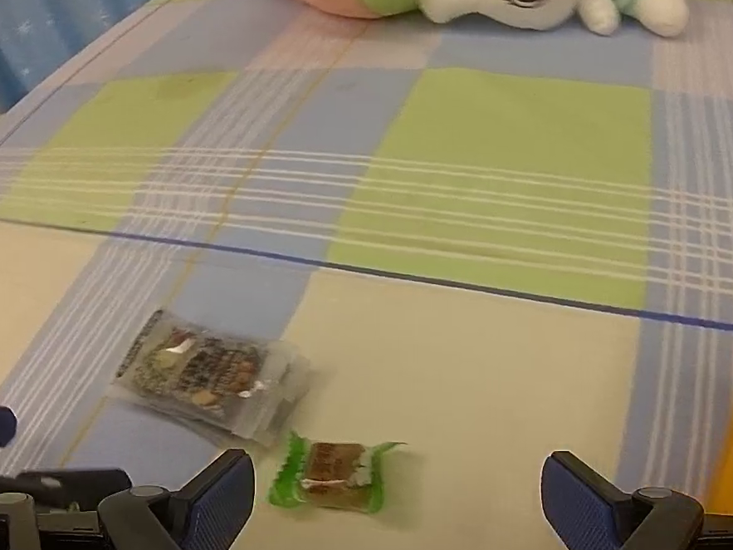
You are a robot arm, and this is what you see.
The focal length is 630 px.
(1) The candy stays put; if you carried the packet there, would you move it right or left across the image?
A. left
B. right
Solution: B
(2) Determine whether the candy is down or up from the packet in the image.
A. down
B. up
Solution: A
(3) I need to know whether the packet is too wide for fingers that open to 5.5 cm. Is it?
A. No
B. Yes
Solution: A
